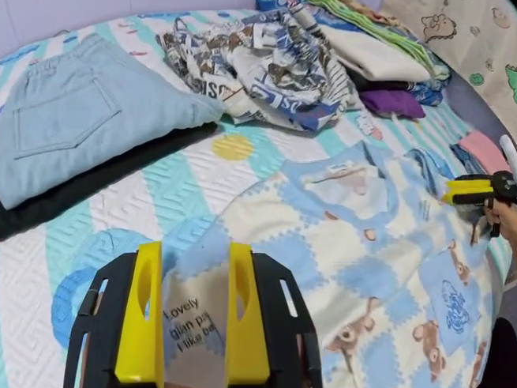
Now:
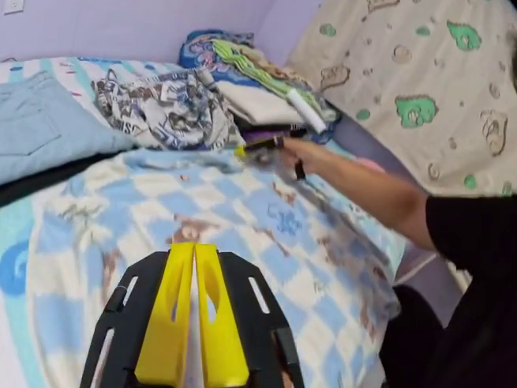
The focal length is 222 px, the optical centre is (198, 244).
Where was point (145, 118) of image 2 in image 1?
[236, 74]
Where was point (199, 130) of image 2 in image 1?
[312, 88]
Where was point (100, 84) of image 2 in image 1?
[167, 36]
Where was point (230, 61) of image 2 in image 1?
[318, 2]
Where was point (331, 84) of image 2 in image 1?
[436, 35]
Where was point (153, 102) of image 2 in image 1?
[244, 51]
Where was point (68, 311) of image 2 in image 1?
hidden
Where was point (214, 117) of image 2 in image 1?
[329, 68]
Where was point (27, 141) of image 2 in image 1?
[74, 127]
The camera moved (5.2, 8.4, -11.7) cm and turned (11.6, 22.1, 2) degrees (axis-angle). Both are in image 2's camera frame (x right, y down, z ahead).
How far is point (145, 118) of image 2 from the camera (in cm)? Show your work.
In image 1: (236, 74)
Lens distortion: too large to triangulate
Estimated depth ≈ 46.8 cm
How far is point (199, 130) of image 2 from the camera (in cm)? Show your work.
In image 1: (312, 88)
Lens distortion: too large to triangulate
Estimated depth ≈ 53.8 cm
